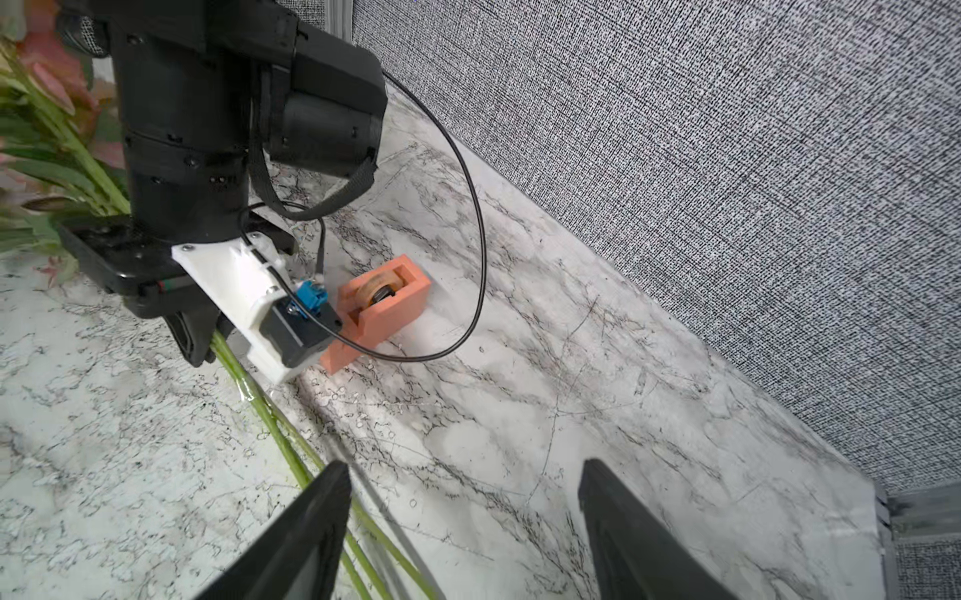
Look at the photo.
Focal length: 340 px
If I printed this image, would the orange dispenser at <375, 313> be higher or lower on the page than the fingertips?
Higher

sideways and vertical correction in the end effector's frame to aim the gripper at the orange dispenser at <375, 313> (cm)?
Left by 8.6 centimetres; down by 6.2 centimetres

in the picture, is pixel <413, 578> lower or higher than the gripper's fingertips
Lower

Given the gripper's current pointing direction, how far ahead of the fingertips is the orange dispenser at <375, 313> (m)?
0.197 metres

